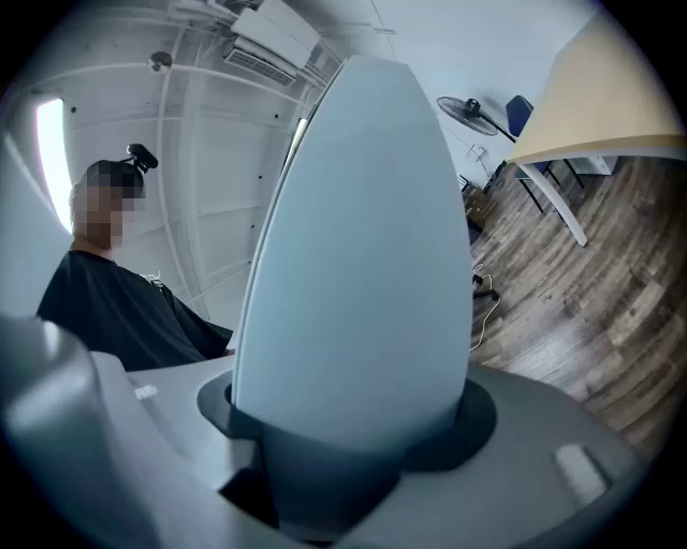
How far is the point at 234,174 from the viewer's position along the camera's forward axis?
92.90 inches

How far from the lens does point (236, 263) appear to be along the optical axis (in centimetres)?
384.5

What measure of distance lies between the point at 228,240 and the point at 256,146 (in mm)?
2095

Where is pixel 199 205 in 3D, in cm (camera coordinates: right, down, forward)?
(-253.2, -118.1, 218.8)

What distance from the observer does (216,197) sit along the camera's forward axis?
7.808 feet

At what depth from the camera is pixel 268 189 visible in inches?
121.61

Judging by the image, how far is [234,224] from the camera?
3.107m

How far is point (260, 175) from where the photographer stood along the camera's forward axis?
2.786 m

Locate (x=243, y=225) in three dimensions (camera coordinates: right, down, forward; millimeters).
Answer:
(-2282, -1067, 3313)

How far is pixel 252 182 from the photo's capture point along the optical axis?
277.5 centimetres

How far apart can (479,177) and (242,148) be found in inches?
179.19

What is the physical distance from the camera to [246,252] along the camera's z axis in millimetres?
3900

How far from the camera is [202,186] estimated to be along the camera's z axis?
2.027 m

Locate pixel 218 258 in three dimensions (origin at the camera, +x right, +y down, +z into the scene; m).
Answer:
(-2.927, -0.311, 3.279)
